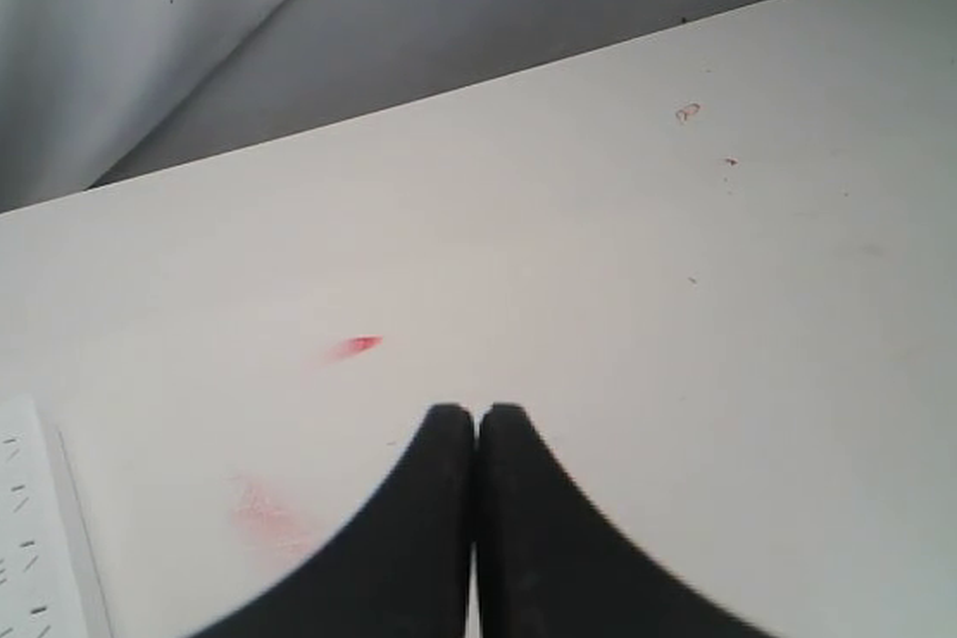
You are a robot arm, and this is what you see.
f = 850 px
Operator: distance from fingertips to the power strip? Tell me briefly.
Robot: The power strip is located 0.298 m from the end effector's fingertips.
